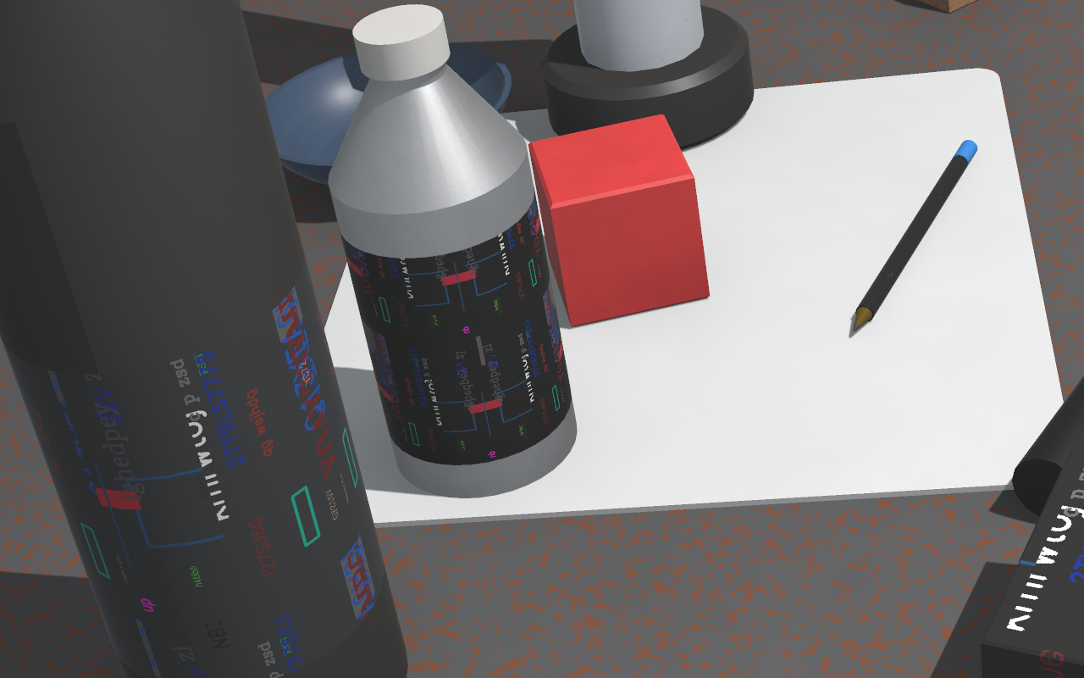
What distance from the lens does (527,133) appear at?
95.0cm

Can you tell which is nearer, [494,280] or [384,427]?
[494,280]

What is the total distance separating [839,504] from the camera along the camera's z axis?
0.69 metres

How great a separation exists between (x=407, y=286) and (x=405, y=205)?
0.03 m

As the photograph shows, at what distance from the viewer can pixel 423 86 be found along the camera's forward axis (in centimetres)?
65.5

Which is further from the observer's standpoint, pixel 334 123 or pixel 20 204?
pixel 334 123

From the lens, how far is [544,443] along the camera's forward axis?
718 millimetres

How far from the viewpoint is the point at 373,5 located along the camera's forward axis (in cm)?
111.3

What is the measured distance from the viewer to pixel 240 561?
0.57 meters

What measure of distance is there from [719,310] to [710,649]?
0.637 ft

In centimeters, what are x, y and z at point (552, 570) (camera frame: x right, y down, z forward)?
(0.4, 7.9, 68.2)

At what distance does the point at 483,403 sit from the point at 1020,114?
0.33m

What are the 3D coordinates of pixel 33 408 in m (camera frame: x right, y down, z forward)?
(-0.142, 0.020, 0.562)

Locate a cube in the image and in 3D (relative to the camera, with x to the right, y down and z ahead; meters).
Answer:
[620,219], at (0.030, -0.046, 0.779)

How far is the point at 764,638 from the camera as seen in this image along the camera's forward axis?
25.09 inches

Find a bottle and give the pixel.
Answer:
(449, 269)

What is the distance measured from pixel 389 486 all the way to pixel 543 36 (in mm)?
380

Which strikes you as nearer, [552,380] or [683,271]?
[552,380]

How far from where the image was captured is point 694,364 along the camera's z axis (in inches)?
30.21
